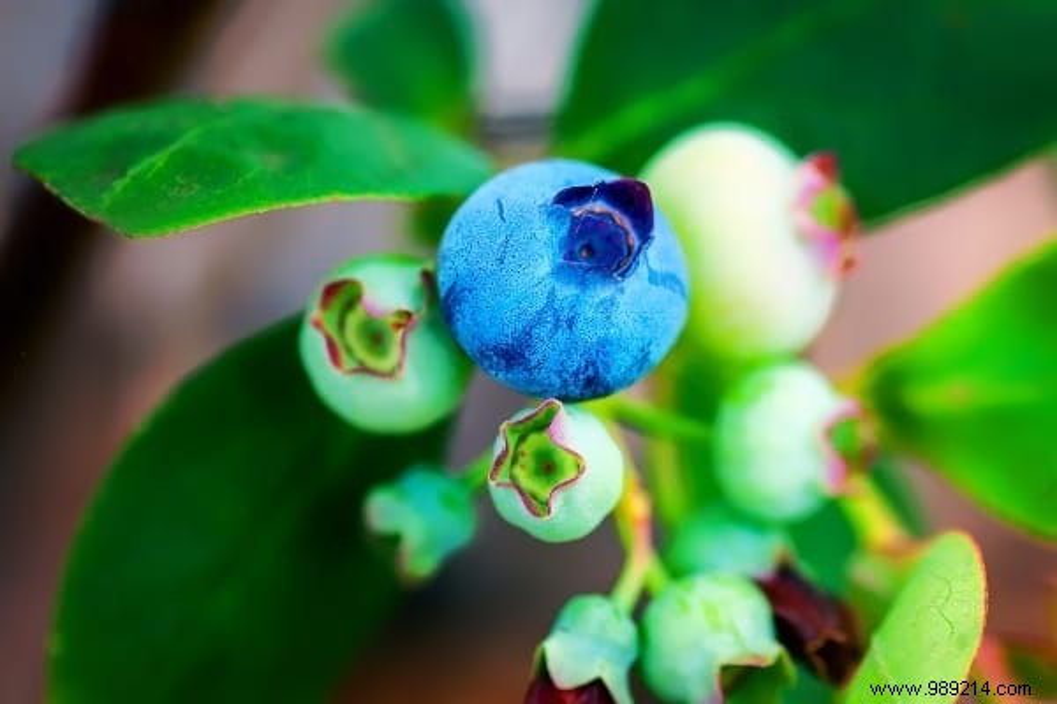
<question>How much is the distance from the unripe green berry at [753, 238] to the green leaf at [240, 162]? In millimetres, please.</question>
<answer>34 mm</answer>
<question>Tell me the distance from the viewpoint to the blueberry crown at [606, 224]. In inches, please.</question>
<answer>4.4 in</answer>
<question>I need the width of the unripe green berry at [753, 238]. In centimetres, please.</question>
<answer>1.6 cm</answer>
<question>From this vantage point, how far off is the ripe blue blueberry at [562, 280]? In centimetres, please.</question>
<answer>11.3 cm</answer>
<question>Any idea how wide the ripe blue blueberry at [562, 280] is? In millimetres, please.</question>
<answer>14 mm</answer>
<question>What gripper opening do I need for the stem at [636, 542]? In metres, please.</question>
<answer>0.002 m</answer>
